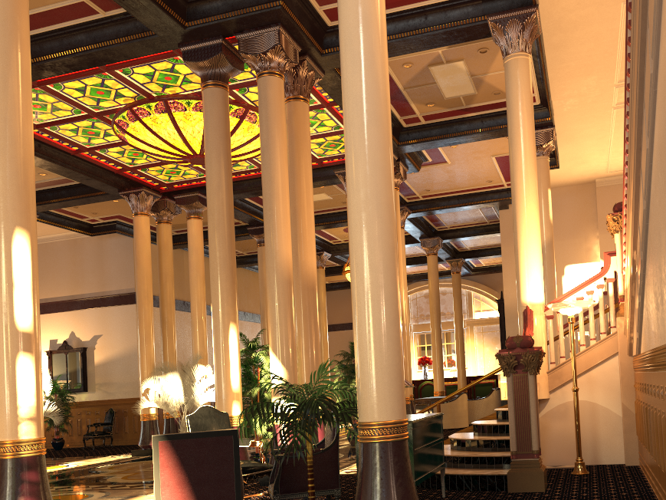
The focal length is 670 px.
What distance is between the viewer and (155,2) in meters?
8.86

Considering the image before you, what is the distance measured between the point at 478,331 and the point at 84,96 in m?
21.2

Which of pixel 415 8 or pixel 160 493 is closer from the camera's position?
pixel 160 493

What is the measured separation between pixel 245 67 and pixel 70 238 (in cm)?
1201

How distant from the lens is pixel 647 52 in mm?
4720

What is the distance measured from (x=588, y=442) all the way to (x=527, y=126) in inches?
164

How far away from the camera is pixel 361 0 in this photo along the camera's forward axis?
202 inches

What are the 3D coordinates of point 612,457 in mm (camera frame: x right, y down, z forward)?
(3544, 2564, 7776)

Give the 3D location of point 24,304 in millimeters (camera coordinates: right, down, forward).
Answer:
(-2568, 479, 5930)

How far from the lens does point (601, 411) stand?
7935mm

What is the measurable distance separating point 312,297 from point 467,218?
479 inches

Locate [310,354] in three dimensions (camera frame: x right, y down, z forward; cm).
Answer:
(-31, 147, 940)

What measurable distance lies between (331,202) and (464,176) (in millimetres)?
3754

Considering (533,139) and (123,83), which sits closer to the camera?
(533,139)

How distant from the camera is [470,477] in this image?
21.9 feet

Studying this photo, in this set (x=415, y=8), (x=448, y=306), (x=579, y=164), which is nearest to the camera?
(x=415, y=8)

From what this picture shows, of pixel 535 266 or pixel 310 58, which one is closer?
pixel 535 266

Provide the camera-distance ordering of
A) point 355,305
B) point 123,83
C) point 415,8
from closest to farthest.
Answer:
point 355,305 < point 415,8 < point 123,83

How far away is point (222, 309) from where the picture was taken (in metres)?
9.06

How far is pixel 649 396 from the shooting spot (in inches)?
230

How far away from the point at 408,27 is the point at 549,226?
5002mm

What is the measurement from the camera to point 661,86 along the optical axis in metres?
4.29

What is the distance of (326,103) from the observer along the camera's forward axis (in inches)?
485
